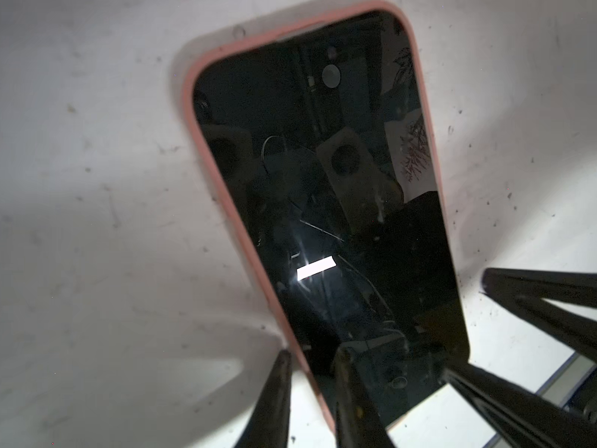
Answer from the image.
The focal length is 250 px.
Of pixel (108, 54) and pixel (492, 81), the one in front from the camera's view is pixel (108, 54).
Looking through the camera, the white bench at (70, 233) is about 7 centimetres away.
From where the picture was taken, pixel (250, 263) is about 9 centimetres away.
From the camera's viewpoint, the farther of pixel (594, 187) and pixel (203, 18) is pixel (594, 187).
